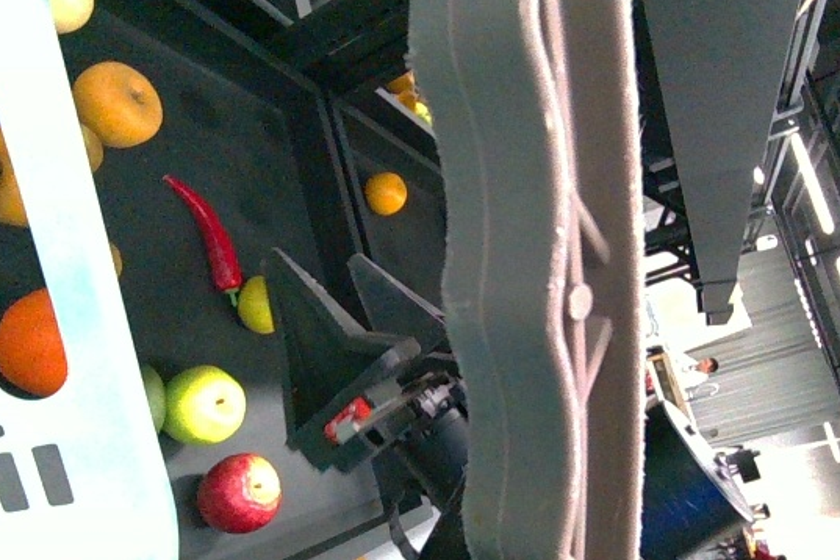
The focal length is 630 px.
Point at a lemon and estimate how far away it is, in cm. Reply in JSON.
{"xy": [251, 293], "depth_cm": 75.3}
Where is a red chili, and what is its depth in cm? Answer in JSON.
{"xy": [224, 262], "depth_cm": 73.6}
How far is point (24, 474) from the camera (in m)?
0.222
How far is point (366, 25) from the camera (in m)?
0.929
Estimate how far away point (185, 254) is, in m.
0.716
